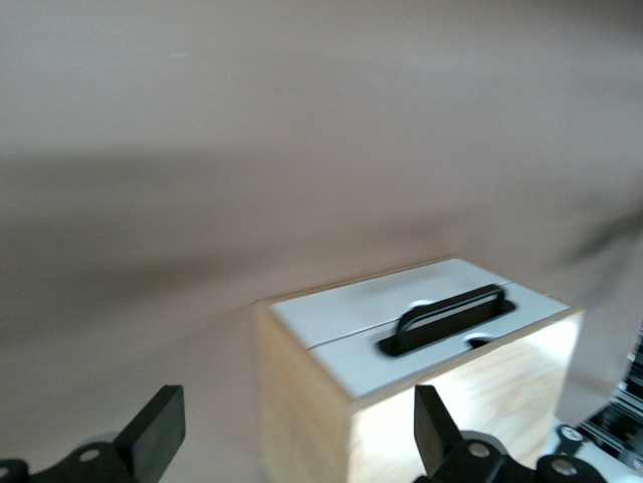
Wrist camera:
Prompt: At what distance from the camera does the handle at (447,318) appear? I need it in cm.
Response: 40.7 cm

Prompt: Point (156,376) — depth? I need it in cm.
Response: 43.1 cm

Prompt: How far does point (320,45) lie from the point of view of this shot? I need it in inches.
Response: 16.2 in

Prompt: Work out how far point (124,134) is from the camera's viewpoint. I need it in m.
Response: 0.344 m

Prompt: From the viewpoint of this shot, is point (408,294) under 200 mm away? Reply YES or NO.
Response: NO

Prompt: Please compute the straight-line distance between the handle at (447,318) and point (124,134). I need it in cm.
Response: 35.9 cm

